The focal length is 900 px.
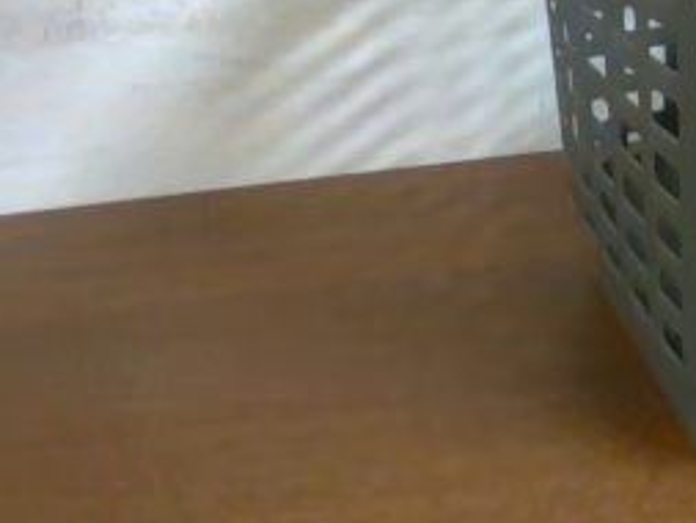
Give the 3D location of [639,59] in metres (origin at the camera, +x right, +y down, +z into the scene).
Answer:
(0.099, -0.069, 0.299)

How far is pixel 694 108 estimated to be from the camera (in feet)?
0.872

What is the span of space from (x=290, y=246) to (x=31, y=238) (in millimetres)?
183

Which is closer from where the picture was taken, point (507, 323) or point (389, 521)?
point (389, 521)

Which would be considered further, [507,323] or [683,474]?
[507,323]

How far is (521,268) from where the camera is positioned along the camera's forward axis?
49.7 cm

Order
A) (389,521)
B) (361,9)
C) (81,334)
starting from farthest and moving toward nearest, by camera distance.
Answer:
1. (361,9)
2. (81,334)
3. (389,521)

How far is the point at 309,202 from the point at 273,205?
0.079 feet

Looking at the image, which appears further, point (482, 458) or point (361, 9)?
point (361, 9)

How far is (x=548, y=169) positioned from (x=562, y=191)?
0.037 meters

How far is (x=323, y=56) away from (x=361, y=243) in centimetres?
13.8

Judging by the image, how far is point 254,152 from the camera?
628 mm

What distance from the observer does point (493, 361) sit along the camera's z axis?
422 millimetres

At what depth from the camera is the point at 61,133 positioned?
2.026ft

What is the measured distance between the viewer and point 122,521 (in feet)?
1.181

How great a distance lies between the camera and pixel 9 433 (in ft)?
1.381

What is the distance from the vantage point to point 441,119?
2.031ft

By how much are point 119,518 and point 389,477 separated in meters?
0.109

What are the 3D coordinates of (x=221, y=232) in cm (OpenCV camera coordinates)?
(-8.0, -1.8, 58.0)

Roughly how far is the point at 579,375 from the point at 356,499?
4.82 inches

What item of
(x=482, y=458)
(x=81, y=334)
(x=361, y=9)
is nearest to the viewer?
(x=482, y=458)

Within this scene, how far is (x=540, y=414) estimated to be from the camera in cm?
38.5

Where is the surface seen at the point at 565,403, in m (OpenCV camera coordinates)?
(0.096, 0.062, 0.389)
